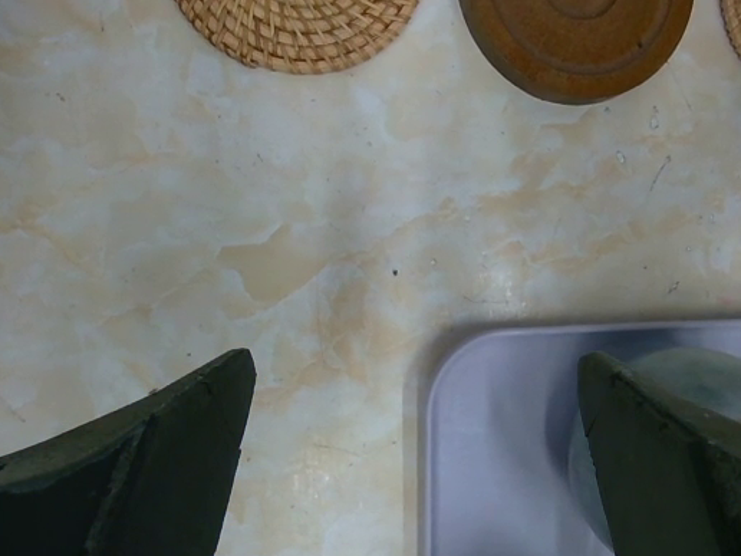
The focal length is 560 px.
the lavender tray at pixel (x=520, y=410) lateral position vs fingertips ... Right: 5 cm.
lateral correction for the dark brown coaster at pixel (x=576, y=12) ... Right.
TCP to the lavender tray at pixel (x=520, y=410) along tool axis ... 4 cm.
sideways offset of the woven coaster at pixel (x=293, y=0) from fingertips ... Left: 5 cm.
